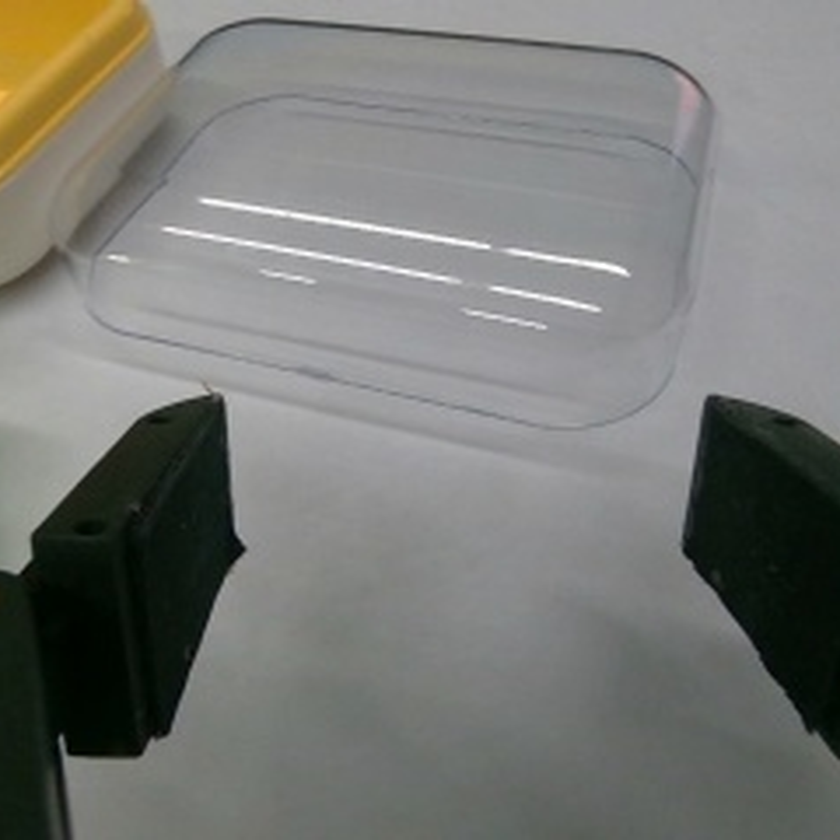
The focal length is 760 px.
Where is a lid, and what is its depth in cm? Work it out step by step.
Location: (397, 218)
Edge pixels: (121, 182), (691, 252)
Size in pixels = √((691 - 121)² + (252 - 182)²) = 574 px
True size ≈ 13.7 cm
Distance = focal length · true size / size in pixels = 760 · 13.7 / 574 = 18.1 cm
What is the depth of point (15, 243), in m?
0.161
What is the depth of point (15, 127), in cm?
15.5
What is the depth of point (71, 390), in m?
0.155
